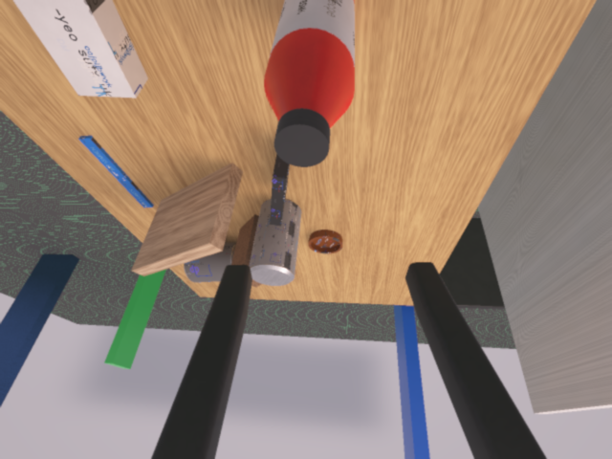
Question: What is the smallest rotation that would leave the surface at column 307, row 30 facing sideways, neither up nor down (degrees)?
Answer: 0

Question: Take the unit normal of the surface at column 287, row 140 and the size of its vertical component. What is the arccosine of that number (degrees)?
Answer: 0

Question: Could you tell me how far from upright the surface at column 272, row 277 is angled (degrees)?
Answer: 90

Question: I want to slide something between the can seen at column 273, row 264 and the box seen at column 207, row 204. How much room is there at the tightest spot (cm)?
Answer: 6.3

